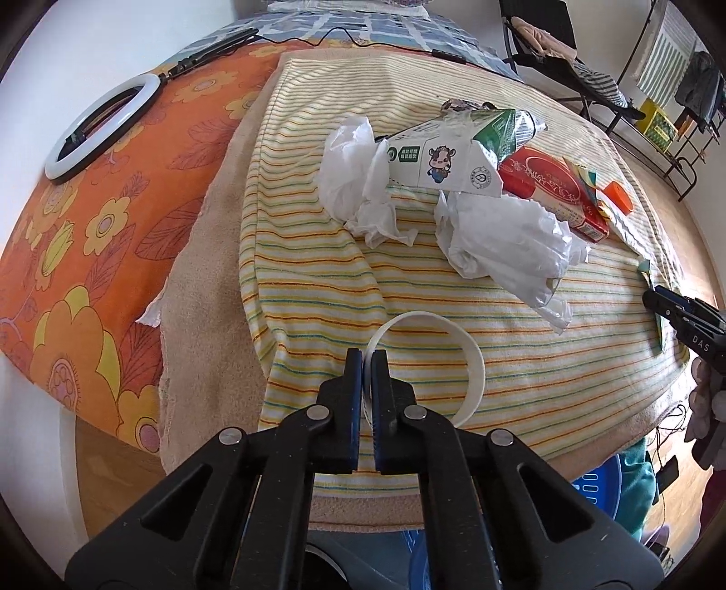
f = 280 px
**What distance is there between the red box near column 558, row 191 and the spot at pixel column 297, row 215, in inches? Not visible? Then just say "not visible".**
approx. 8.2 in

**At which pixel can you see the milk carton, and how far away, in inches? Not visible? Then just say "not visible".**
column 448, row 159, 4.9 in

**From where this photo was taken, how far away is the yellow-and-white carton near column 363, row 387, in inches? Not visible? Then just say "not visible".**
not visible

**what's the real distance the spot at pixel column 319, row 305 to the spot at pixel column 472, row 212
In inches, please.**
approx. 3.5 in

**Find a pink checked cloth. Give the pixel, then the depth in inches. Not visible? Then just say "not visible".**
not visible

